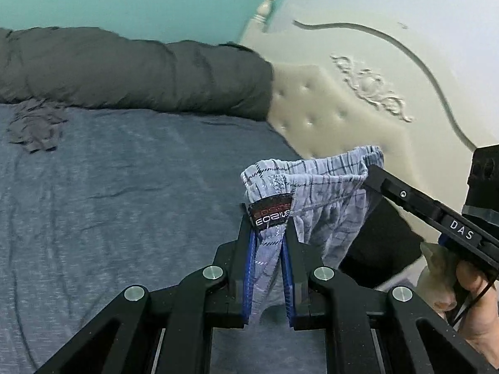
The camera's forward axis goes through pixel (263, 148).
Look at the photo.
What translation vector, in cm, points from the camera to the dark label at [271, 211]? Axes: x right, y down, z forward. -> (0.2, 2.2, 10.7)
